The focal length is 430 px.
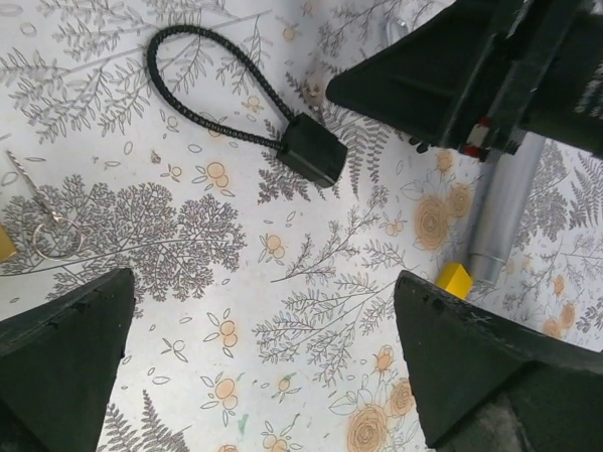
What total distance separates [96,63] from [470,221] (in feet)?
1.064

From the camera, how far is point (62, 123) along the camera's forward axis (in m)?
0.210

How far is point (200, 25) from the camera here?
25.3 centimetres

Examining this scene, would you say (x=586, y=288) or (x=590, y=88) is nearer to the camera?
(x=590, y=88)

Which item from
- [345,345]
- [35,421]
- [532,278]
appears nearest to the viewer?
[35,421]

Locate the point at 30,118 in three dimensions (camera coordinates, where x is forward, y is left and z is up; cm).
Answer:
(20.2, 13.4, 5.3)

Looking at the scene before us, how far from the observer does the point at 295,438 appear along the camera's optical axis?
28.9 cm

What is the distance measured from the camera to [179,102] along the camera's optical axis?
0.235 meters

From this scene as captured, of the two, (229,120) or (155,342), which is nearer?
(155,342)

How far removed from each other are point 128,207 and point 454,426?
0.189m

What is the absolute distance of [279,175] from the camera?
284 millimetres

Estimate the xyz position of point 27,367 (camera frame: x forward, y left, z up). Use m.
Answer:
(0.080, 0.054, -0.028)

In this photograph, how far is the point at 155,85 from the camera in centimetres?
23.7

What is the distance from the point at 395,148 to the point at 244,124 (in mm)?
132

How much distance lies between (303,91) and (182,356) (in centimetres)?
18.8

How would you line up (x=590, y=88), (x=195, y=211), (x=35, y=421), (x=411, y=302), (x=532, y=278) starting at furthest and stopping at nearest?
(x=532, y=278) > (x=195, y=211) > (x=590, y=88) > (x=411, y=302) > (x=35, y=421)

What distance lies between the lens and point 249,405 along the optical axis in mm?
270

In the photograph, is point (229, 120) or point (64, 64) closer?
point (64, 64)

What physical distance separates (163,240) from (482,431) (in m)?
0.191

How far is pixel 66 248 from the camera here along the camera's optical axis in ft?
0.692

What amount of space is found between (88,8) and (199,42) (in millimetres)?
63

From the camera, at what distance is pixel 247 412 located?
0.883ft

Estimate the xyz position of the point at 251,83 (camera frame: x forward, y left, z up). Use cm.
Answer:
(27.2, 3.2, 9.1)
